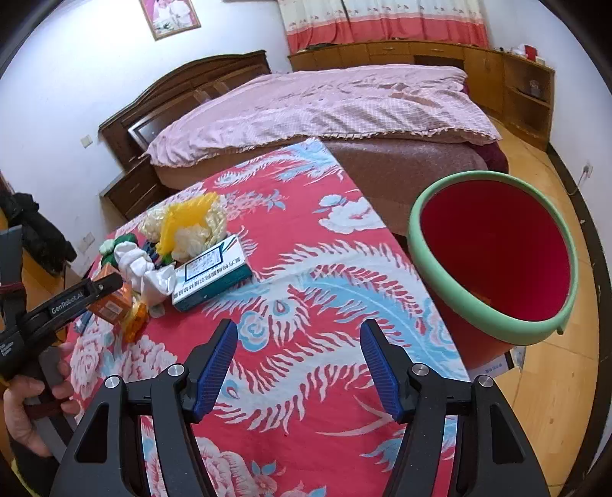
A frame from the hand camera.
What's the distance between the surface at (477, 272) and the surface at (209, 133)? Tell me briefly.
1254 millimeters or so.
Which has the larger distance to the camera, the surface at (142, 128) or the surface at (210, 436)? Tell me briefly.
The farther one is the surface at (142, 128).
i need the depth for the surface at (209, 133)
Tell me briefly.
It's roughly 1030 millimeters from the lens.
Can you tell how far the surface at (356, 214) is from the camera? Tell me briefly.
I'd estimate 243 millimeters.
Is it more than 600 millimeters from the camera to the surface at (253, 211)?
no
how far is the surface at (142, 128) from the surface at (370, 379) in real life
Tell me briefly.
Straight line: 2160 millimeters.
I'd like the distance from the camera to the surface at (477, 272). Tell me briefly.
Somewhere near 360 millimeters.
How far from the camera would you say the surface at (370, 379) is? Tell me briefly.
It's 139 millimeters away.
